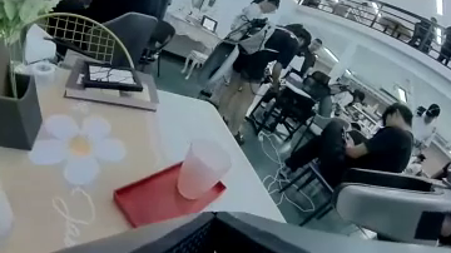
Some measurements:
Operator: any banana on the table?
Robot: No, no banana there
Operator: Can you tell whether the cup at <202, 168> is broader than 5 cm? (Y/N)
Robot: Y
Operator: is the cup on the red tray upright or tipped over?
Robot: Upright
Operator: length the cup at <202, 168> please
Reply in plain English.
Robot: It comes to about 11.2 cm.
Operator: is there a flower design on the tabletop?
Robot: Yes, there's a white flower with a yellow-orange center on it.
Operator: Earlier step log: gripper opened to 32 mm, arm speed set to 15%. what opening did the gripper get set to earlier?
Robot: 32 mm
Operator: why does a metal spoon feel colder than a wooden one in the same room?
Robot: Metal conducts heat away from your hand faster than wood does.
